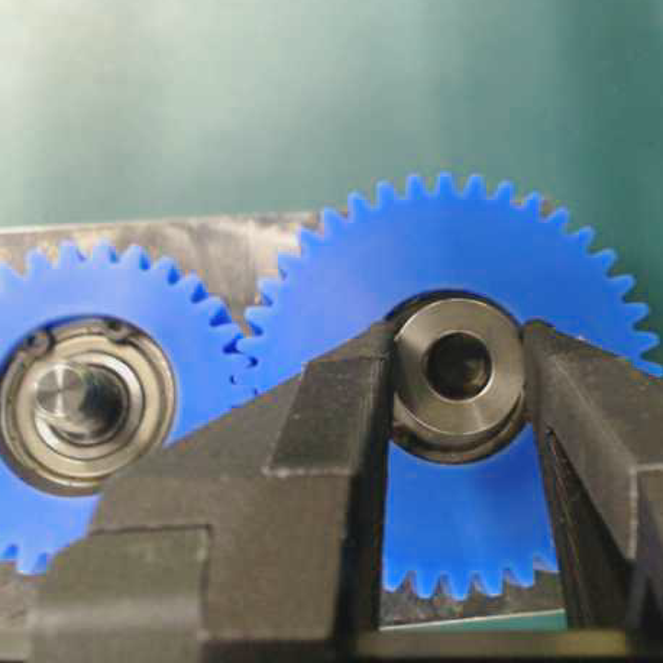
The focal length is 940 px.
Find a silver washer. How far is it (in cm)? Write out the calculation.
Pixel: (456, 395)
Edge pixels: (458, 297), (458, 462)
Apparent span = 462 − 297 = 165 px
Physical span ≈ 3.2 cm
Depth = focal length × physical span / apparent span = 940 × 3.2 / 165 = 18.2 cm
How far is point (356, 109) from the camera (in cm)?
26.7
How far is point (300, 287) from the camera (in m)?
0.186
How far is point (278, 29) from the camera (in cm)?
27.1
